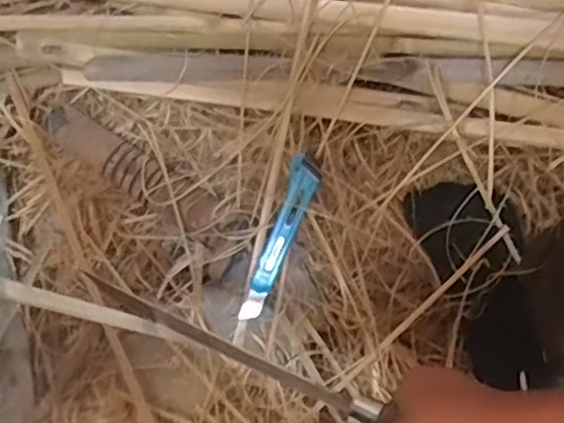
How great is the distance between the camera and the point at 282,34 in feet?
2.262

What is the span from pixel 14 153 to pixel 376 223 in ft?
1.362

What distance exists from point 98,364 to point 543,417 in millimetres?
508

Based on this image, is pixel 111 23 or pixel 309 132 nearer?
pixel 309 132

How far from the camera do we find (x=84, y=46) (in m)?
0.770

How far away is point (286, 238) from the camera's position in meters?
0.655

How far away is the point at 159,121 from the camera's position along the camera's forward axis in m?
0.750

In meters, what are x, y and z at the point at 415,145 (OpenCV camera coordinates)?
(0.143, -0.071, 0.713)

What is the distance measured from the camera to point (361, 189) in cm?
69.9

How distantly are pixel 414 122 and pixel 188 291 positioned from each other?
0.932ft

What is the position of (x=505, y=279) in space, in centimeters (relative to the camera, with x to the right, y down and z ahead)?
(19.8, 6.1, 58.7)

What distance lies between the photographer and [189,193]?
0.707 meters

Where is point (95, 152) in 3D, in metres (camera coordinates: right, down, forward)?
(-0.207, -0.065, 0.754)

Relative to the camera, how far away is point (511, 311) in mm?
586

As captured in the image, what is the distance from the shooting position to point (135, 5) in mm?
754

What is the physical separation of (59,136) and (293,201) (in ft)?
0.960

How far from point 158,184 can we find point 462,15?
34.9 cm

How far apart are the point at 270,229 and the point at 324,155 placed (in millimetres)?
91

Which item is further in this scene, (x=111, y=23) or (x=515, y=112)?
(x=111, y=23)

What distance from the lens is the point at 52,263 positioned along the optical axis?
0.747 m

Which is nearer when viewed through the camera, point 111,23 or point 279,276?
point 279,276
